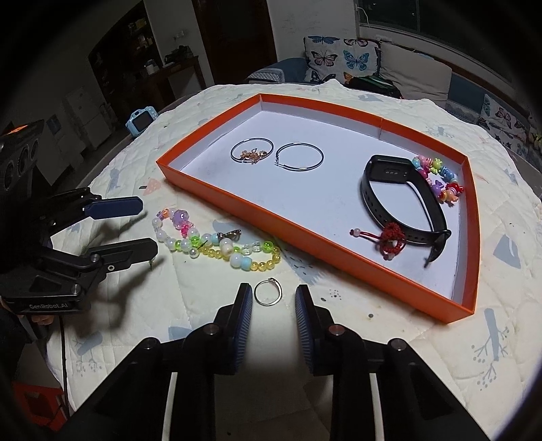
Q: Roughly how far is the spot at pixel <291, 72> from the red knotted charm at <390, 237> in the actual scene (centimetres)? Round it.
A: 159 centimeters
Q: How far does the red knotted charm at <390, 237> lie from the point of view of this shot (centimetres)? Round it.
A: 13 centimeters
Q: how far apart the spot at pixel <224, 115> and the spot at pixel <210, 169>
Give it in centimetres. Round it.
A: 9 centimeters
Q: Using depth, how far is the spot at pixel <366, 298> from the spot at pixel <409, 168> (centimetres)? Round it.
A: 12 centimeters
